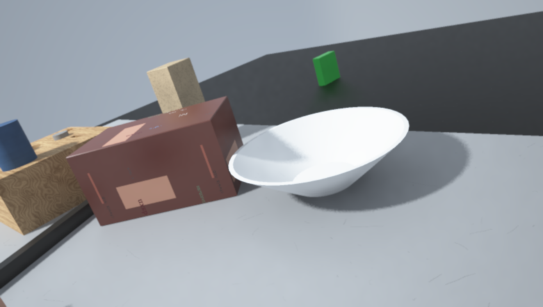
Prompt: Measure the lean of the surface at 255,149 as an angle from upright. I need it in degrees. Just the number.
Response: 50

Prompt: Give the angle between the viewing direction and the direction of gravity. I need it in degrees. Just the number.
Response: 70

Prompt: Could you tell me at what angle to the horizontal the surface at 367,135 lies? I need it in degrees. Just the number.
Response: 39

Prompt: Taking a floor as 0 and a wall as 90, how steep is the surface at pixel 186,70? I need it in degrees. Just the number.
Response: 90

